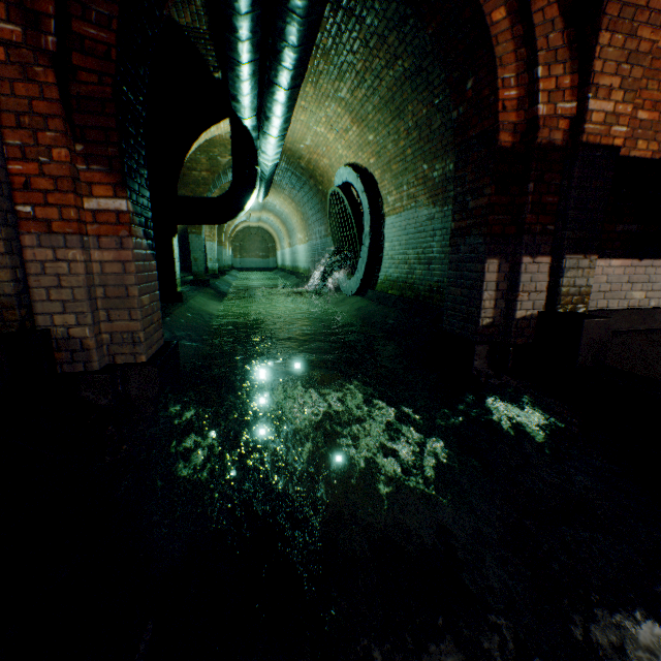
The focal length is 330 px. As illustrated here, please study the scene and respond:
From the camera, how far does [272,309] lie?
9.80m

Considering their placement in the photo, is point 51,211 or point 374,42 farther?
point 374,42

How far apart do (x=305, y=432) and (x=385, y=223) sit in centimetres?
575

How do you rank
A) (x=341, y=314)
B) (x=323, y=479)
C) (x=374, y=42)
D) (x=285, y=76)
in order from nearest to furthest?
(x=323, y=479), (x=285, y=76), (x=374, y=42), (x=341, y=314)

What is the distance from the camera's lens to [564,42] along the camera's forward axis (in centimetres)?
287

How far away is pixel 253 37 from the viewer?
435 cm

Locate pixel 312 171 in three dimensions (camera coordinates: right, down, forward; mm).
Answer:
(-605, -5307, 11062)

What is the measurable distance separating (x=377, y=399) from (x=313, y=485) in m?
1.47

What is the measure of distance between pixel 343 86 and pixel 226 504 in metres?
7.03

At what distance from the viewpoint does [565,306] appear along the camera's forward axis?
3393mm

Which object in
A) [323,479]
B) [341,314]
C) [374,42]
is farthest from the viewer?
[341,314]

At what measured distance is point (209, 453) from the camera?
2240 mm

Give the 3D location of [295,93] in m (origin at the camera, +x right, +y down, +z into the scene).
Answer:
(-0.53, -3.66, 5.10)

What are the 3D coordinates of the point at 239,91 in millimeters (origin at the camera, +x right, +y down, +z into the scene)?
(-1570, -4106, 5676)

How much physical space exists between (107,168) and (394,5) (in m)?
4.14

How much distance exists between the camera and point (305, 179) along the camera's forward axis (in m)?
12.2

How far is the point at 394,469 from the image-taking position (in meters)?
2.34

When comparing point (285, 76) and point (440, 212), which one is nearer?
point (285, 76)

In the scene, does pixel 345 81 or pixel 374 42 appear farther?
pixel 345 81

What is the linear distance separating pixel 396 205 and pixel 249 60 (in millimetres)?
3462

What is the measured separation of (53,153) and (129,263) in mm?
816

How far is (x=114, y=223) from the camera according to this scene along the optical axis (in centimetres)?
252

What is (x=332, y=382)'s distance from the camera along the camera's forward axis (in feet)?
12.9
